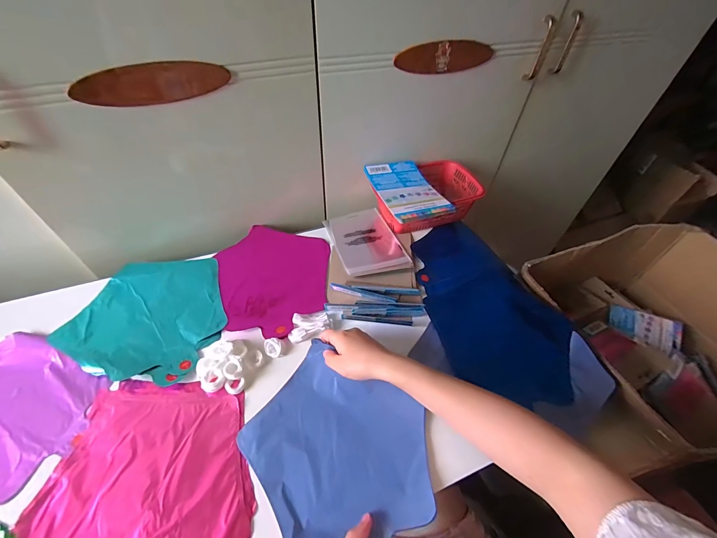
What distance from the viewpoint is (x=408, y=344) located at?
0.499m

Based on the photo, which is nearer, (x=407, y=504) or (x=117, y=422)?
(x=407, y=504)

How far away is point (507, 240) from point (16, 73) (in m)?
1.583

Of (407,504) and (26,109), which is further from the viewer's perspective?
(26,109)

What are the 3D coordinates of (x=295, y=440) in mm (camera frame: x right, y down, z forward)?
(-79, 216, 400)

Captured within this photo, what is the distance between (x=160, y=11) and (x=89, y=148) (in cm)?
69.5

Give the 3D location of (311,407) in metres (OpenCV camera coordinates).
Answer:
(-0.063, 0.186, 0.427)

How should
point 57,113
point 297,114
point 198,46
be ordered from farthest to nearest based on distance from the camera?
point 198,46
point 297,114
point 57,113

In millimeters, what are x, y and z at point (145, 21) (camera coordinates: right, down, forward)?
(-615, -715, 914)

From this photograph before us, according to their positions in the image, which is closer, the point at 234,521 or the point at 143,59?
the point at 234,521

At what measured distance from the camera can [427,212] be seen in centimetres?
56.7

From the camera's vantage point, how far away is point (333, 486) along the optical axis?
371 mm

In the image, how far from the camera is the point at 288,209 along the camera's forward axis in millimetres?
741

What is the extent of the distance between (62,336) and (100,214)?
0.202 meters

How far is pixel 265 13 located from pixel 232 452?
1064mm

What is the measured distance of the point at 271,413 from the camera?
1.381ft

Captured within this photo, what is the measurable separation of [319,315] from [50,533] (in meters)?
0.382

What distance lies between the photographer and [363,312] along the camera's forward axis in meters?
0.511

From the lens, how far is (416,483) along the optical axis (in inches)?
14.78

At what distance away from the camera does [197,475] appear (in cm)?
37.5

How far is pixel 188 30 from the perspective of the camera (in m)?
0.927

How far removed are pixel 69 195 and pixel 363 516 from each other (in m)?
0.618

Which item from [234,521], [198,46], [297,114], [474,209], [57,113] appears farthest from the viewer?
[474,209]
